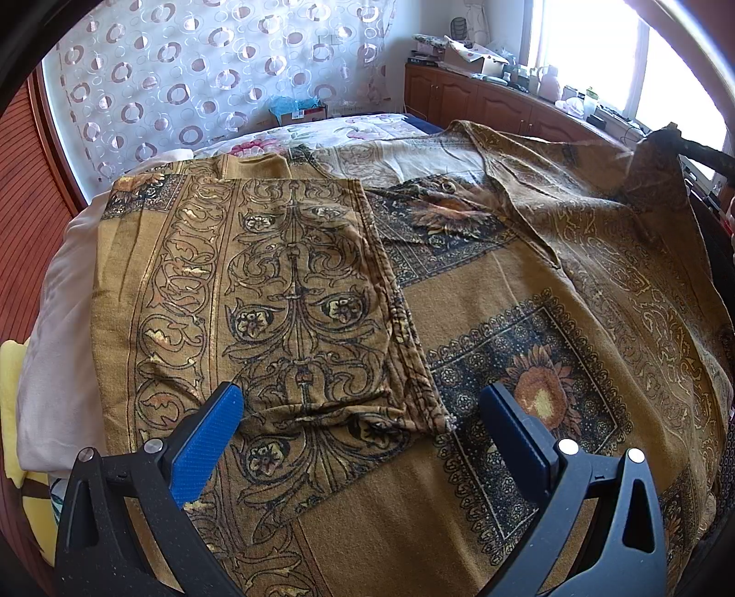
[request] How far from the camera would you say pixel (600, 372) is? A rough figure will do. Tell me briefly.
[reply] The distance between the lens and pixel (600, 372) is 105 mm.
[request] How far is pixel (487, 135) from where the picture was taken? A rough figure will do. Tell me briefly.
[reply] The image puts pixel (487, 135) at a depth of 254 mm.
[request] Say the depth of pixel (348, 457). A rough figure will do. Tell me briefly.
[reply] The z-distance from the camera to pixel (348, 457) is 96 mm.
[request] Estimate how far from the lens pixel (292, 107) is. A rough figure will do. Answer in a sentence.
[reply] Seen from the camera, pixel (292, 107) lies at a depth of 1315 mm.
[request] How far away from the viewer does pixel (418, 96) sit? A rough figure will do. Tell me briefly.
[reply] Judging by eye, pixel (418, 96) is 1510 mm from the camera.
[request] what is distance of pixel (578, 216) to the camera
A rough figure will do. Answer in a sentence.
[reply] The estimated depth of pixel (578, 216) from the camera is 173 mm.
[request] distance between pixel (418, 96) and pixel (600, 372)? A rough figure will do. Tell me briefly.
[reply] distance from pixel (418, 96) to pixel (600, 372) is roughly 2062 mm
